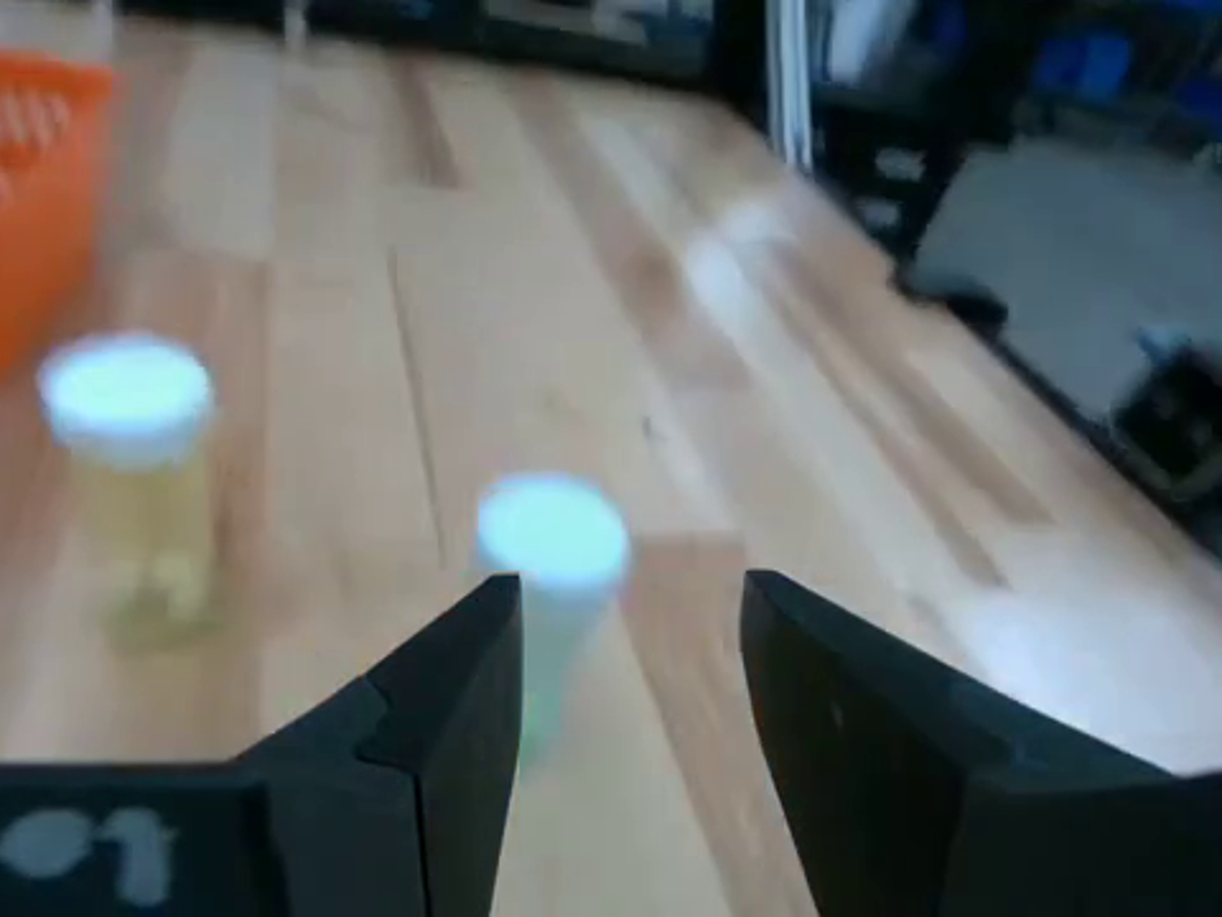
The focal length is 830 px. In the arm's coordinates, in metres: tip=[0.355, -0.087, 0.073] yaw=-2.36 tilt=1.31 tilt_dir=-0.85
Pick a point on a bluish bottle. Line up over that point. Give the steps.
Bluish bottle: pixel (556, 574)
Going straight down, the gripper lands at: (530, 900)
Offset right in the picture ~ -0.009 m (as if seen from straight overhead; perspective puts the point's pixel right of the landing spot)
Offset up in the picture ~ 0.021 m
Picture right, in the arm's axes = (cos(yaw), sin(yaw)) = (cos(-2.36), sin(-2.36)) = (-0.710, -0.704)
Picture up, in the arm's axes = (-sin(yaw), cos(yaw)) = (0.704, -0.710)
Move = offset right * picture right + offset up * picture up = -0.009 * (-0.710, -0.704) + 0.021 * (0.704, -0.710) = (0.021, -0.009) m
Target = tip + move = (0.355, -0.087) + (0.021, -0.009) = (0.376, -0.096) m
Length of the move = sqrt(0.021**2 + (-0.009)**2) = 0.023 m
Lined up already (within 0.02 m)? 0.023 >= 0.02, so no
